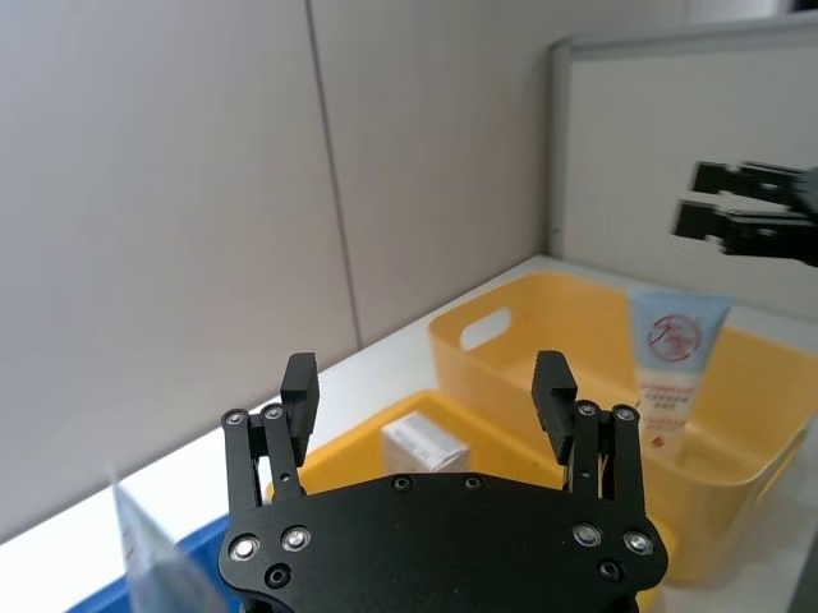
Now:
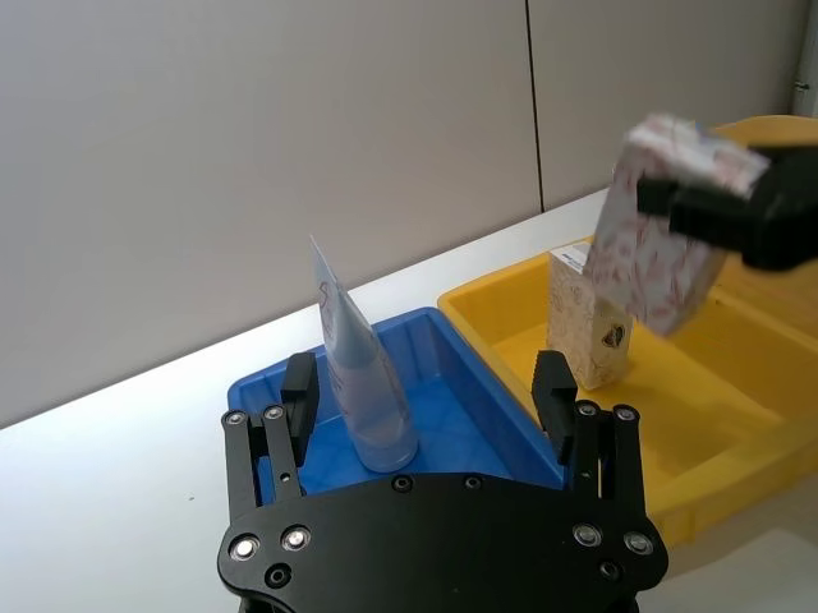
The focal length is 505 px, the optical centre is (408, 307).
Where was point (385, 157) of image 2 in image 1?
[194, 316]
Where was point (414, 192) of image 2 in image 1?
[228, 347]
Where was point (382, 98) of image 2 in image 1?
[189, 257]
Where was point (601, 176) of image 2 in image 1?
[410, 311]
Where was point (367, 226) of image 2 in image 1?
[174, 391]
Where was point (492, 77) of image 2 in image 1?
[305, 230]
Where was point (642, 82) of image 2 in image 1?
[437, 229]
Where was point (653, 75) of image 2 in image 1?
[446, 223]
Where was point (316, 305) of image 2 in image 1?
[111, 494]
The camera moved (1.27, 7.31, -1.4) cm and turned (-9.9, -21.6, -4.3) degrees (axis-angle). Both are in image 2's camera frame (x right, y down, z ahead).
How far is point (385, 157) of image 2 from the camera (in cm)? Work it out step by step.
Match in image 1: (194, 316)
Lens distortion: small
Corrected for the turn = (194, 316) rotated by (9.9, 21.6, 4.3) degrees = (398, 222)
Shift in y = 222 - 157 = 65 px
Pixels from centre = 222 - 307 = -85 px
Depth = (focal length * move down - pixels from centre * move ahead) / shift = (505 * 7.31 - (-85) * (-1.4)) / 65 = (3691.55 - 119) / 65 = 3572.55 / 65 = 55.0 cm
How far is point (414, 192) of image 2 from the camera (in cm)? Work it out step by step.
Match in image 1: (228, 347)
Lens distortion: small
Corrected for the turn = (228, 347) rotated by (9.9, 21.6, 4.3) degrees = (426, 253)
Shift in y = 253 - 192 = 61 px
Pixels from centre = 253 - 307 = -54 px
Depth = (focal length * move down - pixels from centre * move ahead) / shift = (505 * 7.31 - (-54) * (-1.4)) / 61 = (3691.55 - 75.6) / 61 = 3615.95 / 61 = 59.3 cm
